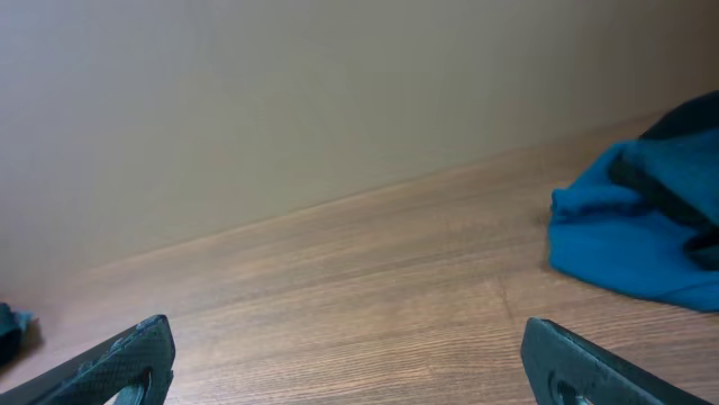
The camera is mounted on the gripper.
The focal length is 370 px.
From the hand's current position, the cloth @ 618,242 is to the right.
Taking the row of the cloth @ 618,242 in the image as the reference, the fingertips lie below it.
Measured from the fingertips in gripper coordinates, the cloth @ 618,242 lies 24.0 cm right, 10.2 cm down and 21.7 cm forward.
